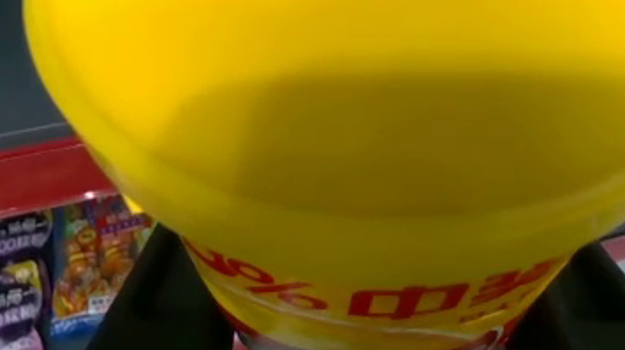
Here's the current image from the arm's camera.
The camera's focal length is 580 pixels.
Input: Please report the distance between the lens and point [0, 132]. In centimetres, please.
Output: 32.7 cm
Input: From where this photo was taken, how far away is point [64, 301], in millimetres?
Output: 675 mm
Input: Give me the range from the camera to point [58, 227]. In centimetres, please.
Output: 72.6 cm
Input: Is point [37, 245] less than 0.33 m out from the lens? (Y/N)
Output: N
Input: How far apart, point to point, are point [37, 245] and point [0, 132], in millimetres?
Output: 453 mm
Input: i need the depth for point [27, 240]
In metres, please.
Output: 0.737 m
